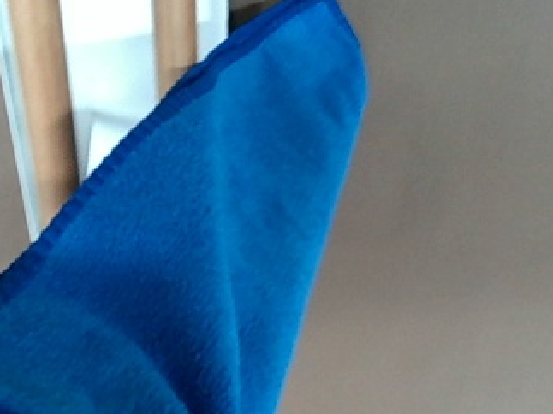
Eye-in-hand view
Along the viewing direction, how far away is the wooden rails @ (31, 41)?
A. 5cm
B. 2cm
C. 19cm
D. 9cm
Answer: C. 19cm
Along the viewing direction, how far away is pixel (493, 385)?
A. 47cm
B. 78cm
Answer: A. 47cm
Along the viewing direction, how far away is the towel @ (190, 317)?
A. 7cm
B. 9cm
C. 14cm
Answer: C. 14cm
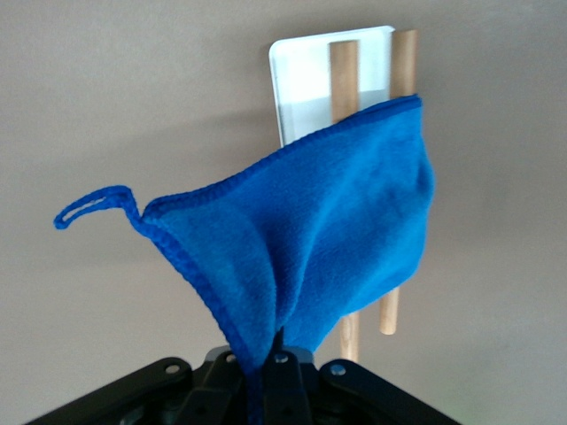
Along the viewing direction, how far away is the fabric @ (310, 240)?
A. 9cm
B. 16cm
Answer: B. 16cm
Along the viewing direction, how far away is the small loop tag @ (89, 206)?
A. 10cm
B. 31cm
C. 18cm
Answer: B. 31cm
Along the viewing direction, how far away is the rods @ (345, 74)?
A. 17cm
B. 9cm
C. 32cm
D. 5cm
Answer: A. 17cm
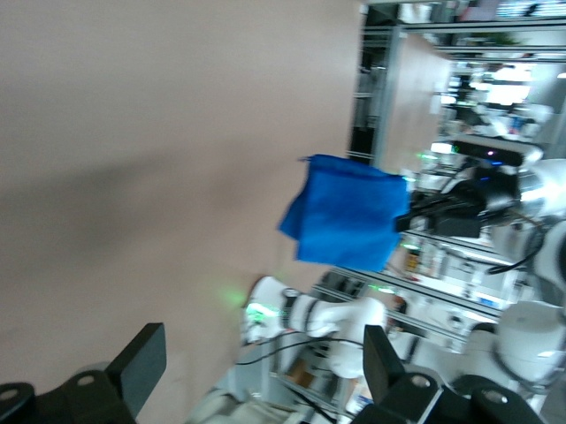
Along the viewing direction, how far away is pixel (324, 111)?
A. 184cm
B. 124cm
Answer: B. 124cm
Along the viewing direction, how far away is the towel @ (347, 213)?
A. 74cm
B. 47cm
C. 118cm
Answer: B. 47cm
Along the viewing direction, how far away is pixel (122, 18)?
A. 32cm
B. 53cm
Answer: B. 53cm
